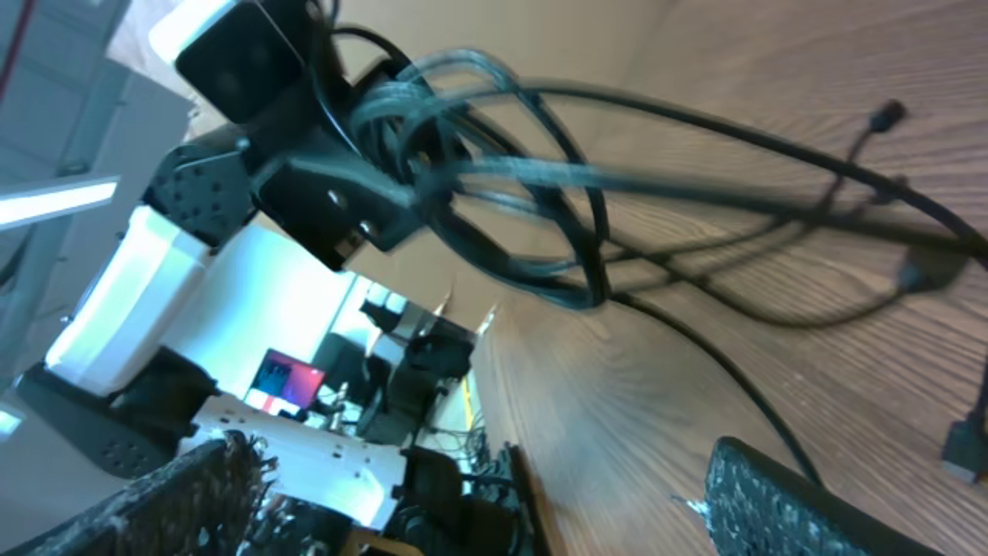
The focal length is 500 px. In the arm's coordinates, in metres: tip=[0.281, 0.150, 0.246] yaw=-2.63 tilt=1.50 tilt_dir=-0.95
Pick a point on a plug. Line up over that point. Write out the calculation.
Plug: at (965, 447)
Spot straight below the gripper: below the image
Offset right in the image ≈ 0.026 m
Offset up in the image ≈ 0.103 m
Image right, in the arm's axes = (cos(yaw), sin(yaw)) = (cos(-2.63), sin(-2.63)) = (-0.872, -0.490)
Image up, in the arm's axes = (-sin(yaw), cos(yaw)) = (0.490, -0.872)
Move = offset right × image right + offset up × image up = 0.026 × (-0.872, -0.490) + 0.103 × (0.490, -0.872) = (0.028, -0.103) m
New position = tip + move = (0.281, 0.150) + (0.028, -0.103) = (0.309, 0.047) m
Length of the move = √(0.028² + (-0.103)²) = 0.107 m
Already lined up (within 0.02 m)? 0.107 ≥ 0.02, so no
